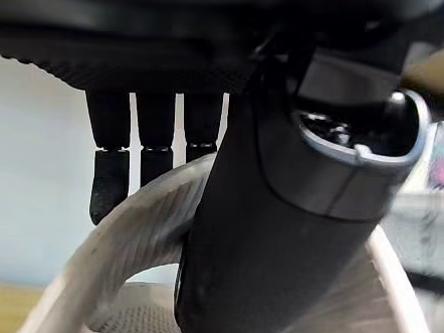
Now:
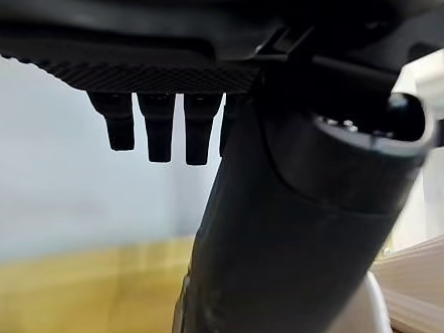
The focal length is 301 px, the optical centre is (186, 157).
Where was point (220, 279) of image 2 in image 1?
on the gripper
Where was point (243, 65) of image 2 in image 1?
on the gripper
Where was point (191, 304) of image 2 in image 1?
on the gripper
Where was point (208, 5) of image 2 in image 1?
on the gripper
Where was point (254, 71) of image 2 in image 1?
on the gripper
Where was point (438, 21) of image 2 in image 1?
on the gripper
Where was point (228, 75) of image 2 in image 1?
on the gripper
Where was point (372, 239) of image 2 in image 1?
on the gripper
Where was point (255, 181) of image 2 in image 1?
on the gripper
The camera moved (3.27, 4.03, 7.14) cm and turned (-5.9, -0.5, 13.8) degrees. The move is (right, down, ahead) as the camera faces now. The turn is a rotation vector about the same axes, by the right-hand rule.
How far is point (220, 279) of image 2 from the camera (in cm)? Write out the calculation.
In image 1: it moves with the camera, so can't triangulate
Depth by eye ~ 7.2 cm
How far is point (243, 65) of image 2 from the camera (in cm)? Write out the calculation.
In image 1: it moves with the camera, so can't triangulate
Depth by eye ~ 6.3 cm
